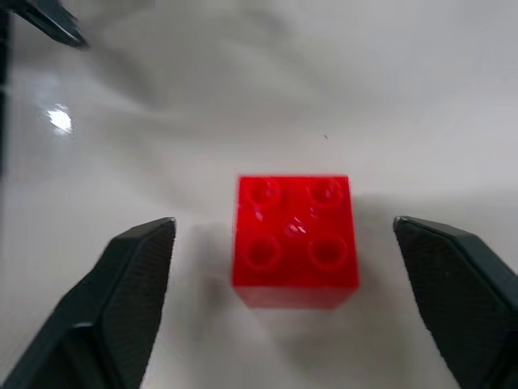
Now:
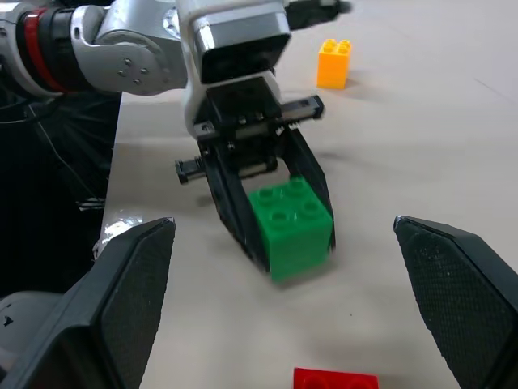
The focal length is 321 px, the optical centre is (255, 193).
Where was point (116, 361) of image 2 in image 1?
on the gripper
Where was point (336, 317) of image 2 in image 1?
[316, 121]
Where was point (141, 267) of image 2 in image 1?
on the gripper
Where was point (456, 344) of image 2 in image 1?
on the gripper
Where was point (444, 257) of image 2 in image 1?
on the gripper
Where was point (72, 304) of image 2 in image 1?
on the gripper
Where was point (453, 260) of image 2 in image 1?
on the gripper
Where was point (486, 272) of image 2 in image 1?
on the gripper
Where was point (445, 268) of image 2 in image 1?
on the gripper
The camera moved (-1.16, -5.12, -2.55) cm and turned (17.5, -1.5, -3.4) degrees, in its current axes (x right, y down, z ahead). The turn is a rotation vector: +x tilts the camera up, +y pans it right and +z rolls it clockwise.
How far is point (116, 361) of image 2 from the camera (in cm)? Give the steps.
Same point in image 1: it moves with the camera, so can't triangulate
Estimated depth: about 6.1 cm
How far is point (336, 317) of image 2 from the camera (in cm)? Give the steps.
Same point in image 1: (316, 121)
Lens distortion: small
Corrected for the turn = (316, 121) rotated by (-17.5, 1.5, 3.4) degrees = (325, 224)
Shift in y = 224 - 317 = -93 px
Pixels from centre = 224 - 193 = 31 px
Depth = (focal length * move down - pixels from centre * move ahead) / shift = (321 * (-5.12) - 31 * (-2.55)) / (-93) = (-1643.52 - (-79.05)) / (-93) = -1564.47 / (-93) = 16.8 cm
